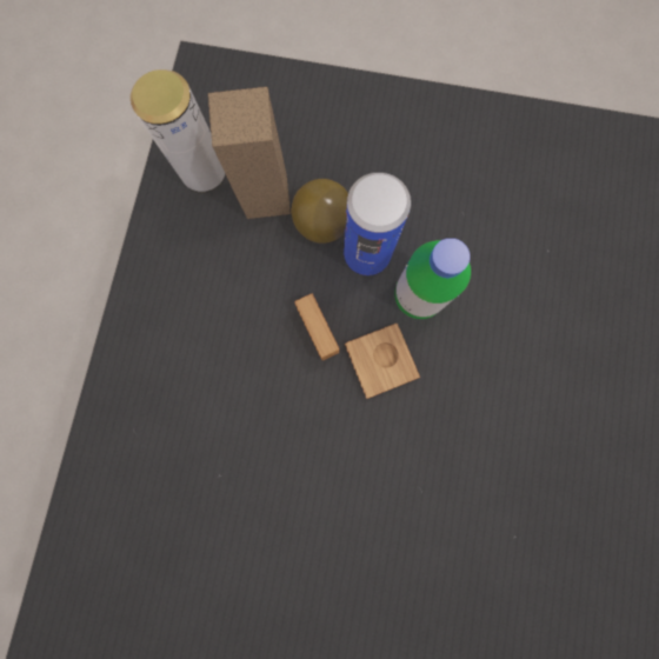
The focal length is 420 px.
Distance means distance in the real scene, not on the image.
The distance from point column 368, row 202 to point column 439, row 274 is 8.4 centimetres.
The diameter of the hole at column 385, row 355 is 2.7 centimetres.
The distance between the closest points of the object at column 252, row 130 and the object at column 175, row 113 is 2.2 centimetres.
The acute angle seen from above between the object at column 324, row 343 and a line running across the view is 64°.
